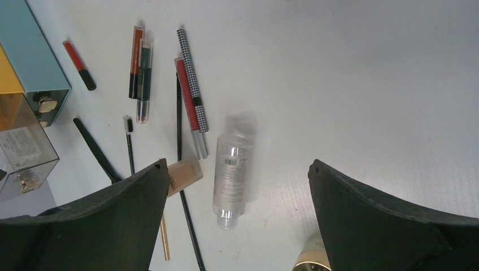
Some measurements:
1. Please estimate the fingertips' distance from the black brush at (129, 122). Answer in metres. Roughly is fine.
~0.31 metres.
